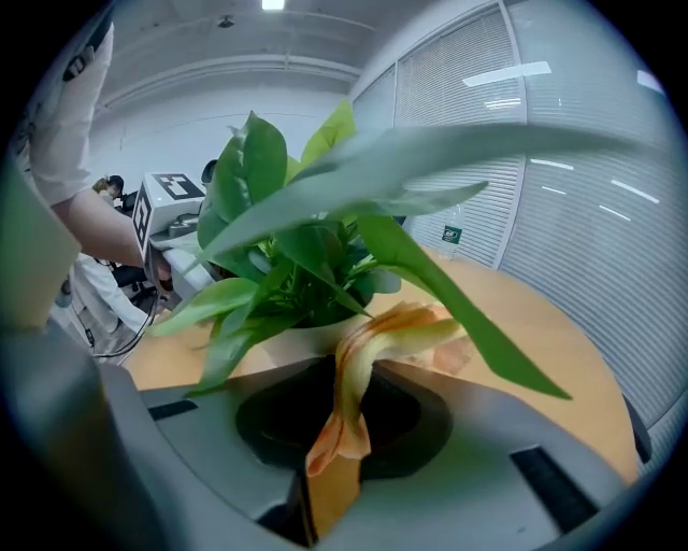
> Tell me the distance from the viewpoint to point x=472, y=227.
72.7 cm.
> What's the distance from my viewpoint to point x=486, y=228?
The camera is 65.3 cm from point x=486, y=228.
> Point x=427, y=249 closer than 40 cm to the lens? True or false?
false
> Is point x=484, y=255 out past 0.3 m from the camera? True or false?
true
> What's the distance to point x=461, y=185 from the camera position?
Close to 73.8 cm.
